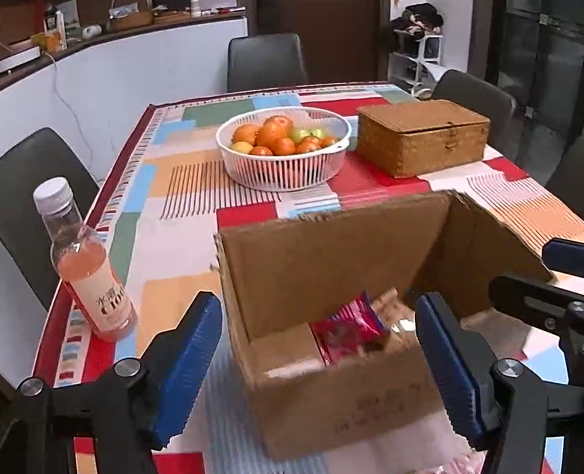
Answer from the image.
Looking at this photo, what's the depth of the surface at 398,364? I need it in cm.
19.6
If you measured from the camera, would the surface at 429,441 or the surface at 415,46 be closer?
surface at 429,441
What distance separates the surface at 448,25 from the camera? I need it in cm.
181.2
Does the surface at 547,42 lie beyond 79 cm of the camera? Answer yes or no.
yes
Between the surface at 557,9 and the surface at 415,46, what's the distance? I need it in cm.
102.6
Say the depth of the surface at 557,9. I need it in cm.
104.4
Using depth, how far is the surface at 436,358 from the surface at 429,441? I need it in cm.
25.7
